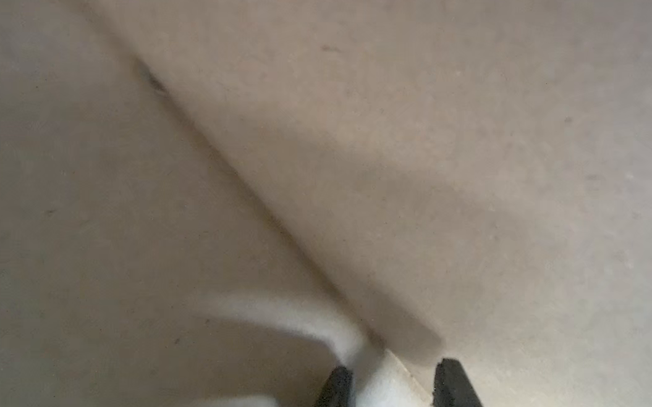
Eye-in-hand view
Prompt: Point column 101, row 45 is how far from the camera? Reply in plain English.
Response: Point column 101, row 45 sits about 7.8 centimetres away.

Prompt: How much farther from the viewer is point column 107, row 385 than point column 424, row 78? Reply in plain English.
Response: 2.6 centimetres behind.

Prompt: how far away is point column 471, row 160 from the camera in this shot
Reply in plain English.
Response: Around 6.3 centimetres.

Prompt: How far does point column 424, row 78 sit from point column 471, row 160? Reply in plain English.
Response: I get 1.5 centimetres.

Prompt: Would you say point column 179, row 130 sits under 10 centimetres away from the camera? Answer yes or no.
Response: yes

Prompt: how far away is point column 224, row 180 from the camera in this shot
Reply in plain English.
Response: It's about 8.9 centimetres away.

Prompt: How much distance lies between point column 261, row 273 and point column 224, row 180, point to point? Reply in plain English.
Response: The distance is about 2.0 centimetres.

